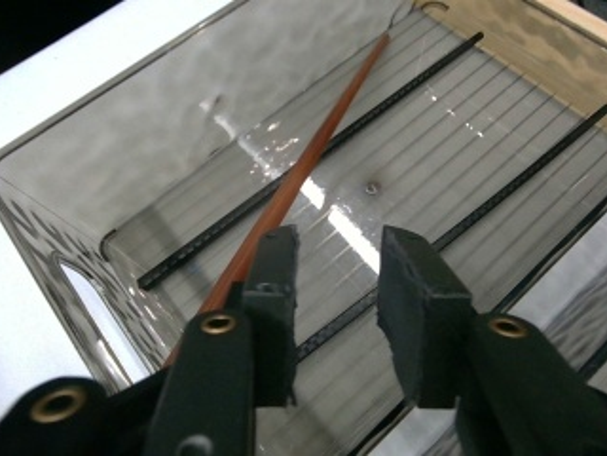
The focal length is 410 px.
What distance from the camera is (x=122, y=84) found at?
6.41 inches

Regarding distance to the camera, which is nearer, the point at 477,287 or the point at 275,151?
the point at 477,287

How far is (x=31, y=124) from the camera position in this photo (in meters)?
0.25

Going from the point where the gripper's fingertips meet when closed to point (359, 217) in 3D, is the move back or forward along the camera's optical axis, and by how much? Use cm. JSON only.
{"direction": "forward", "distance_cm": 9.6}

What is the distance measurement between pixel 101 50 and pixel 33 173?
5.90 inches

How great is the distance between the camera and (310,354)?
185 mm

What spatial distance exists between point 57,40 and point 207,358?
31.4 cm

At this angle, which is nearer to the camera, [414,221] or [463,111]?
[414,221]

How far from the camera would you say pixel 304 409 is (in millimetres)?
176

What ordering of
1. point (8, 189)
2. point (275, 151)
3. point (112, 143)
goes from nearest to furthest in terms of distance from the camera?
1. point (8, 189)
2. point (112, 143)
3. point (275, 151)

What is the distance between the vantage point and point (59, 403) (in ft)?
0.18

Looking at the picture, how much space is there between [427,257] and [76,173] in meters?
0.16

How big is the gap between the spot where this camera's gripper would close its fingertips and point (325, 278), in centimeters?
8.7

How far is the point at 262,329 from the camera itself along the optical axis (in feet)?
0.23

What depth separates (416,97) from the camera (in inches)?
9.25

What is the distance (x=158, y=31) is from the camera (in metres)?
0.27

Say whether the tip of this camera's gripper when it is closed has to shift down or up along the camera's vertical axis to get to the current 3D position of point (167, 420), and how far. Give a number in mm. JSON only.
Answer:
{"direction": "down", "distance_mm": 17}

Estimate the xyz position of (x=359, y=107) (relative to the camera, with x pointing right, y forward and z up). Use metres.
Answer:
(0.032, 0.235, 0.068)

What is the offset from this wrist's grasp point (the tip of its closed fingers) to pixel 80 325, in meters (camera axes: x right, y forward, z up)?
(-0.076, 0.013, -0.023)

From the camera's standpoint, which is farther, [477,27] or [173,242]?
[477,27]

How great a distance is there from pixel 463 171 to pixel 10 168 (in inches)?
7.99

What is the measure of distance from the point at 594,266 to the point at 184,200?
20.3 centimetres

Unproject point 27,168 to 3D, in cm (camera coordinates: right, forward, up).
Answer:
(-10.7, 15.7, 2.3)

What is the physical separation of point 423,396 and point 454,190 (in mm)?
157

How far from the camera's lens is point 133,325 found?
0.562ft

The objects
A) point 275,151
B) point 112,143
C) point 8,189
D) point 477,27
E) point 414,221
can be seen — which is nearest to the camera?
point 8,189

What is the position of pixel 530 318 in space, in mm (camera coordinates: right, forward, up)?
(101, 184, -40)
